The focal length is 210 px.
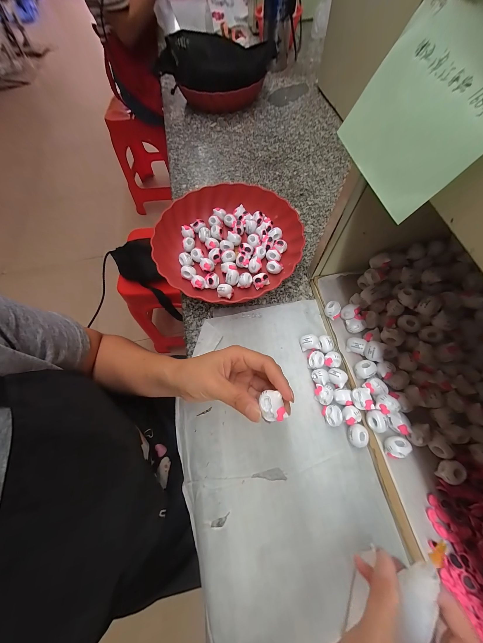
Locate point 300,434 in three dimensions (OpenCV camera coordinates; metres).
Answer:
(0.076, 0.144, 0.272)

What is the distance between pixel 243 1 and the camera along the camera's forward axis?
3.196 feet

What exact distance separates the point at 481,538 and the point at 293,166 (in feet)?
2.12

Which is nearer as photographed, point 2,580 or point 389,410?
point 2,580

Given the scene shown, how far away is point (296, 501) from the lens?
0.806ft

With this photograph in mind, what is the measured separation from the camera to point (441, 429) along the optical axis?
255mm

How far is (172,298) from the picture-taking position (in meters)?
0.71

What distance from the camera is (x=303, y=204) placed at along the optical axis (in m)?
0.44

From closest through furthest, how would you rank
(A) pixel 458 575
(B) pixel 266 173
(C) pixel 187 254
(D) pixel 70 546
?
(D) pixel 70 546, (A) pixel 458 575, (C) pixel 187 254, (B) pixel 266 173

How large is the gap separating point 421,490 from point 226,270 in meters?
0.37

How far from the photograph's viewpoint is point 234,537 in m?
0.24

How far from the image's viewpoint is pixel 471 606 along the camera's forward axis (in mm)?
197

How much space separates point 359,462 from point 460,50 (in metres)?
0.34

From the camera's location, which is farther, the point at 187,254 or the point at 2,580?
the point at 187,254

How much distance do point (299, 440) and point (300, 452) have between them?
1.3 cm

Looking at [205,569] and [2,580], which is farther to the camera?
[205,569]

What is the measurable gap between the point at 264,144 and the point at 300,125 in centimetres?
12.5

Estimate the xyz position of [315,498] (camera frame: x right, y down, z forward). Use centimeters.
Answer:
(8.6, 20.4, 24.7)

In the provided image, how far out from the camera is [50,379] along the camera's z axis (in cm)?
19.9

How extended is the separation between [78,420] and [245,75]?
842 millimetres

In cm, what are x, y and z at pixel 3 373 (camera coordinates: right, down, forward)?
(-18.5, 4.1, 16.6)

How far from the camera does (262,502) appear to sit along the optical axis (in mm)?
247

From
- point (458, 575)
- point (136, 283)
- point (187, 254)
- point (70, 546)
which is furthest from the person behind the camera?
point (136, 283)
